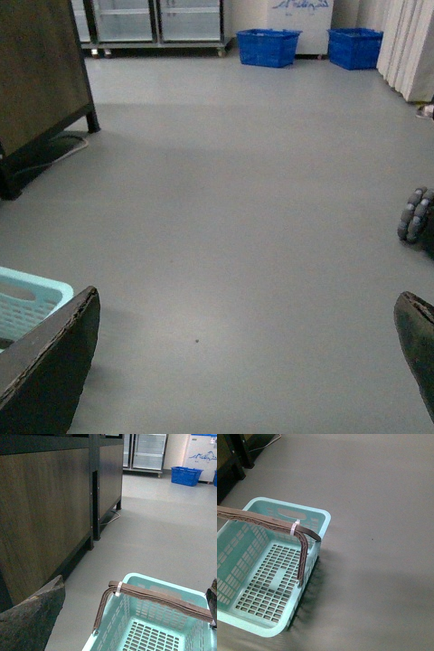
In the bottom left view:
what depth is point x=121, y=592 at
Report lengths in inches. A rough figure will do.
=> About 17 inches.
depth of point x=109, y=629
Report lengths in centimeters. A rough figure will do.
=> About 50 centimeters.
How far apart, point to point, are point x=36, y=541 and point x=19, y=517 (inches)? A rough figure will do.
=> approx 4 inches
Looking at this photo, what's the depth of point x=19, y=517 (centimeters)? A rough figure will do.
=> I'd estimate 51 centimeters.
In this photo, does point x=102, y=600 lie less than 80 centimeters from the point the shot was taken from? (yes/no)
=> Yes.
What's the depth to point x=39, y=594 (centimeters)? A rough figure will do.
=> The camera is 8 centimeters from point x=39, y=594.
